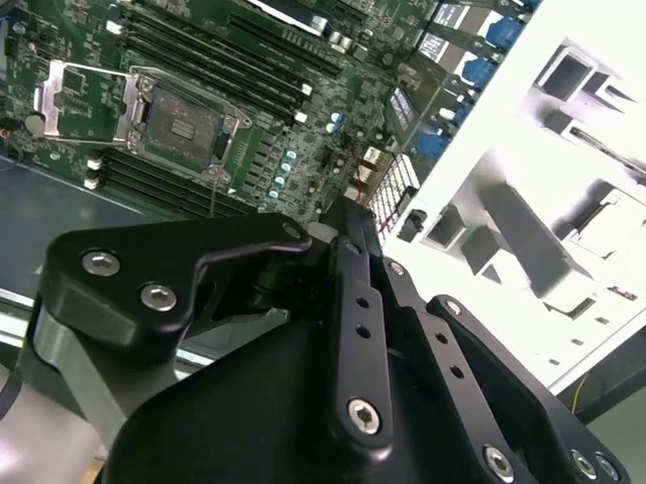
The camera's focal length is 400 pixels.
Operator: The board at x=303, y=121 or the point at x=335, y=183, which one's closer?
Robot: The board at x=303, y=121.
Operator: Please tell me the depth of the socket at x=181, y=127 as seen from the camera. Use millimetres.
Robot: 337mm.
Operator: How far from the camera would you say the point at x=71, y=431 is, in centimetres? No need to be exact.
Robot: 39cm.
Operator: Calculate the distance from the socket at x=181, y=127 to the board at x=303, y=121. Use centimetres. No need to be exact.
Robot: 11cm.
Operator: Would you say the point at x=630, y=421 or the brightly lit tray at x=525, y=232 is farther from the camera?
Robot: The point at x=630, y=421.
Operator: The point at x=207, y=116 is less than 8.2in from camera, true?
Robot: No.
